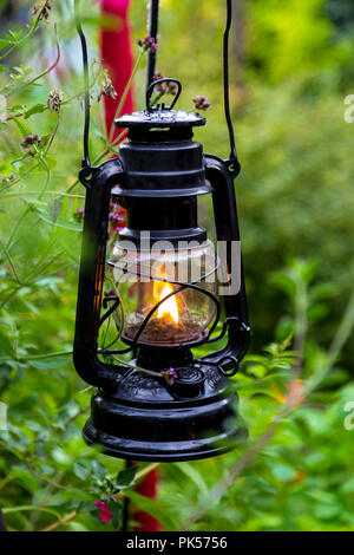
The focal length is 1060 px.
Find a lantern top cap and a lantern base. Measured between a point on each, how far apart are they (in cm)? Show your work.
Lantern top cap: at (161, 119), depth ≈ 77.9 cm
Lantern base: at (166, 417), depth ≈ 78.6 cm
Gap across the image ≈ 22.0 cm
Depth gap = 78.6 − 77.9 = 0.7 cm
Straight-line distance = √(gap across the image² + depth gap²) = √(22.0² + 0.7²) = 22.0 cm
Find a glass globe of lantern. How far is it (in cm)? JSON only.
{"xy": [159, 294], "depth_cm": 81.6}
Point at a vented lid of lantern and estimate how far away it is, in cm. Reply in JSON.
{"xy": [161, 110], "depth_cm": 81.5}
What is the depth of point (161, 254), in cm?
78.8
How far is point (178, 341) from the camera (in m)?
0.820
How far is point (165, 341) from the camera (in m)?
0.817
